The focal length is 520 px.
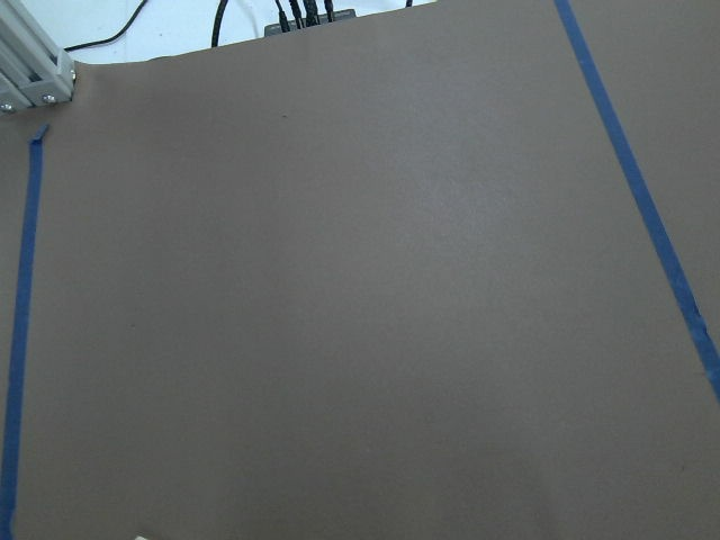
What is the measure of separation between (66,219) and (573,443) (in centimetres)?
34.9

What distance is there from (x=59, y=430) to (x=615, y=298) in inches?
13.09

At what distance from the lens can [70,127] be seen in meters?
0.388

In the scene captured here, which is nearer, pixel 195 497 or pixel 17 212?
pixel 195 497

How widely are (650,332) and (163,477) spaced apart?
28.2cm

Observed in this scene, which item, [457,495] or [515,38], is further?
[515,38]

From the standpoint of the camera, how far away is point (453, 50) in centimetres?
38.0

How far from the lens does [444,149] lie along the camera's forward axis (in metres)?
0.350

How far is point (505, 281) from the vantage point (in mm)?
310

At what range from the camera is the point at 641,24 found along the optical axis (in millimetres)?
372

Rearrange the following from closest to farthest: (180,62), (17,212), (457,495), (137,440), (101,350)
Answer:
(457,495) < (137,440) < (101,350) < (17,212) < (180,62)

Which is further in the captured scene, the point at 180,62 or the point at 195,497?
the point at 180,62

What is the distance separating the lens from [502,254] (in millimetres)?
317

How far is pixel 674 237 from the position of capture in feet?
1.017

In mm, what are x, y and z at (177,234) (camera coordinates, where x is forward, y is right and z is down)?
(345, -122, -22)

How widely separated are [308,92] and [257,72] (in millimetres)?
46

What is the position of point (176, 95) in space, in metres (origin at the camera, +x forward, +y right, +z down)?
(0.391, -0.139, -0.130)

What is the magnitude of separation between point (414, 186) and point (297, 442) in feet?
0.572

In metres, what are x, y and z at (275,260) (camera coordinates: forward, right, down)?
(0.331, -0.055, -0.005)

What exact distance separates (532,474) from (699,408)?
9.5cm

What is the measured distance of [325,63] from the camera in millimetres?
388

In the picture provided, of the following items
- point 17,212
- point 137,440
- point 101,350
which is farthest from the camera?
point 17,212

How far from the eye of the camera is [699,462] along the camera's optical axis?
0.264 metres
